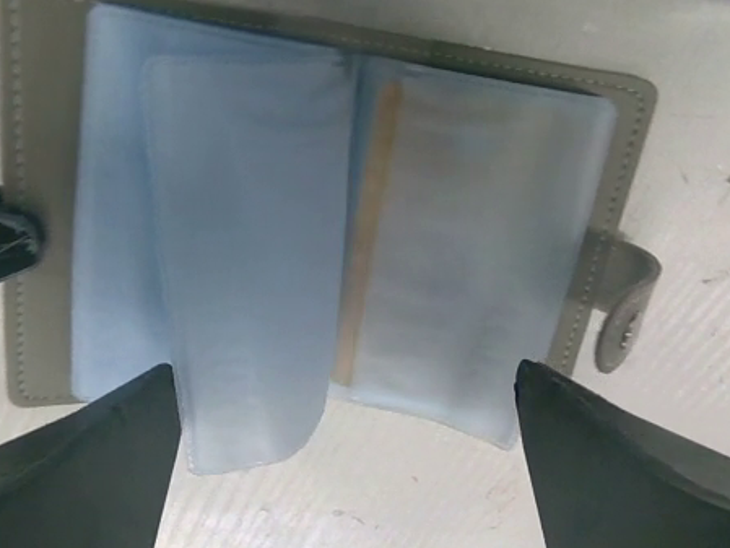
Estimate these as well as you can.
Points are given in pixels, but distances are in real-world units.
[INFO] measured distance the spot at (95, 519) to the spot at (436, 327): 0.115 metres
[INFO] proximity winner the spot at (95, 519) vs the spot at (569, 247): the spot at (95, 519)
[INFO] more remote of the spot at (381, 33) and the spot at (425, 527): the spot at (425, 527)
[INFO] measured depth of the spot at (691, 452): 0.090 metres
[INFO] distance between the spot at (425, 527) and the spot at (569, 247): 0.108 metres
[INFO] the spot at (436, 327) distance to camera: 0.189 metres
